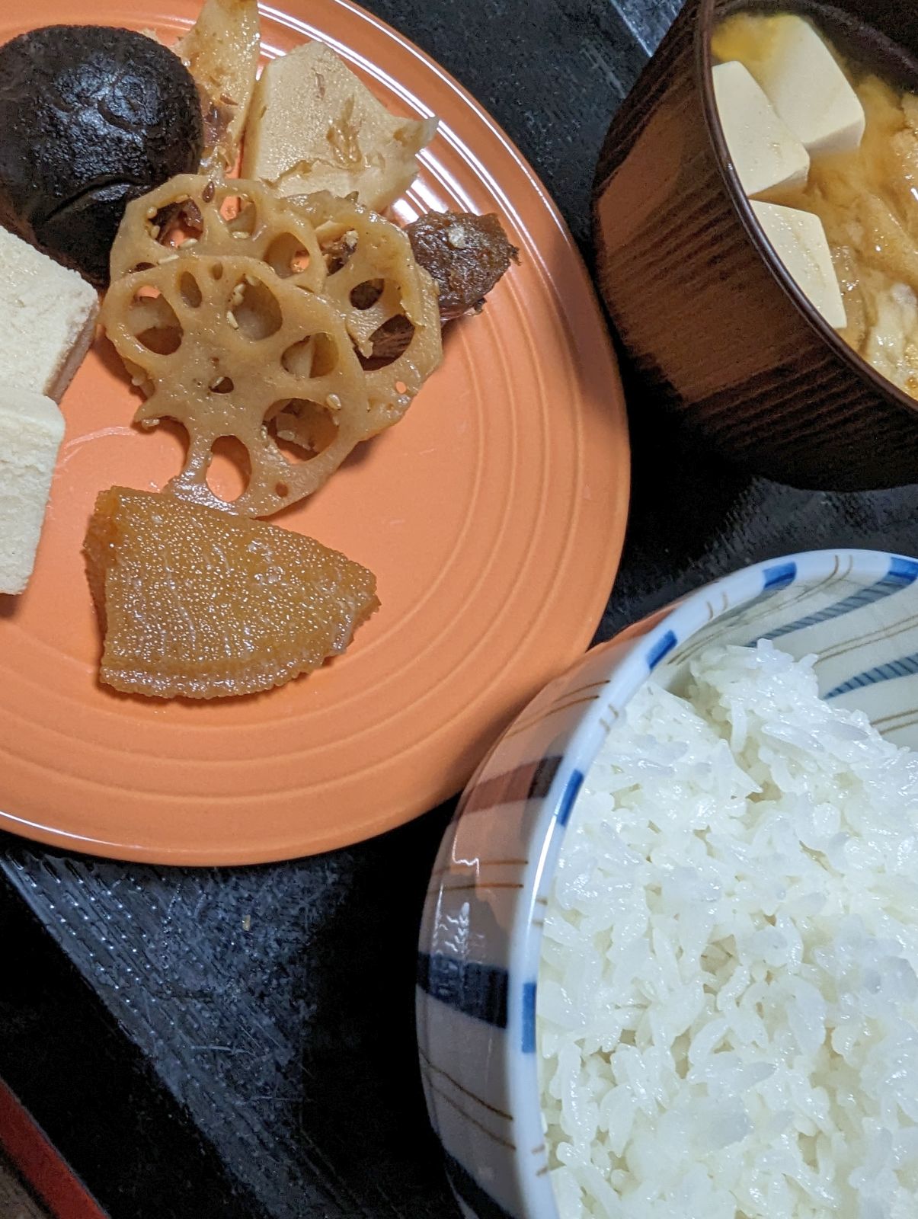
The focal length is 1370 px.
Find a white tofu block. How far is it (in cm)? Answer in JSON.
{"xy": [808, 87], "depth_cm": 20.8}
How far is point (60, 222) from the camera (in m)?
0.19
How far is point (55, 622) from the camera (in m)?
0.18
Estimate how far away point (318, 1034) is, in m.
0.19
